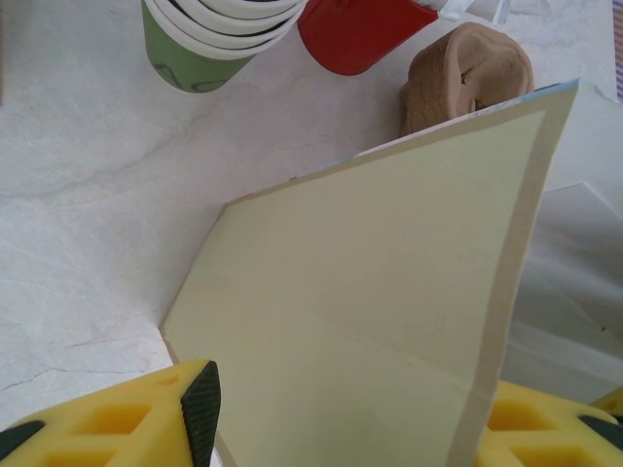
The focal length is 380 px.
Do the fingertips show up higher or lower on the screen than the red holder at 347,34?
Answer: lower
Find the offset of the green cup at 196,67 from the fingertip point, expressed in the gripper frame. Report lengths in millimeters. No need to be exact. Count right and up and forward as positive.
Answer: [-67, 62, 184]
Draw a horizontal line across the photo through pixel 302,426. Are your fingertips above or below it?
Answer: above
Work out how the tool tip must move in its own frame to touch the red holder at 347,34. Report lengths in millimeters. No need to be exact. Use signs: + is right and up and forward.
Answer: [32, 83, 270]
